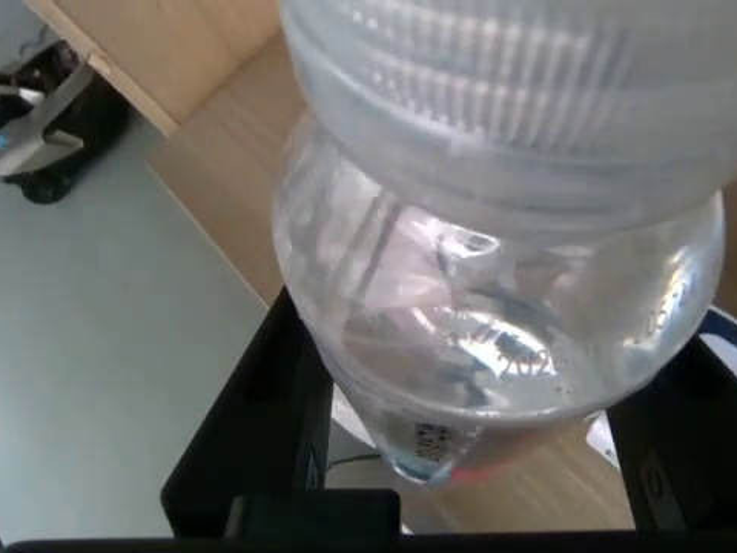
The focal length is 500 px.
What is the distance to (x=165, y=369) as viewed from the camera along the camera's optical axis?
57.09 inches

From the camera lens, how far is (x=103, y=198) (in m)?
1.850

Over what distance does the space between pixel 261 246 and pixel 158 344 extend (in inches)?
43.93

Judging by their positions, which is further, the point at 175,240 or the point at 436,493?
the point at 175,240

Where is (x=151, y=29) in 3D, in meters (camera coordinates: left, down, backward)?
(0.248, -0.284, -0.599)

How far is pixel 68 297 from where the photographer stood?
5.576 ft

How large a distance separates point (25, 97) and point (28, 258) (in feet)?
1.808

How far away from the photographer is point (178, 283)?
156.7 centimetres

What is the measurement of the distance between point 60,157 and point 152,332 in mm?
712

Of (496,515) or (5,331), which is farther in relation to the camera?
(5,331)

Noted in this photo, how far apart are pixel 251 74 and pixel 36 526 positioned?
1333mm

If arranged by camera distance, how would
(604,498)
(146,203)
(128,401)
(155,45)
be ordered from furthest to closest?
1. (146,203)
2. (128,401)
3. (155,45)
4. (604,498)

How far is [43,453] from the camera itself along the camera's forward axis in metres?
1.451

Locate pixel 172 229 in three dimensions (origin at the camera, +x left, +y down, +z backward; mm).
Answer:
(616, -150, -1659)

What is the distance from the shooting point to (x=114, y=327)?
1.575 m

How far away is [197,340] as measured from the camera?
1457mm

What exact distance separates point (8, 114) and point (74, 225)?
430mm

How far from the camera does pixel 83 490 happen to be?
1.361 meters

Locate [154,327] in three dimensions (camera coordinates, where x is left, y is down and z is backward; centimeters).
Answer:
(61.8, 14.9, -152.5)

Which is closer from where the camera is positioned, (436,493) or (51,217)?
(436,493)

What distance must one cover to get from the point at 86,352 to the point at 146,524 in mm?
564

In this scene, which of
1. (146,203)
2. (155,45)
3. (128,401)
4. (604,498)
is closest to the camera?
(604,498)

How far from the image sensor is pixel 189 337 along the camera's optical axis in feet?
4.823
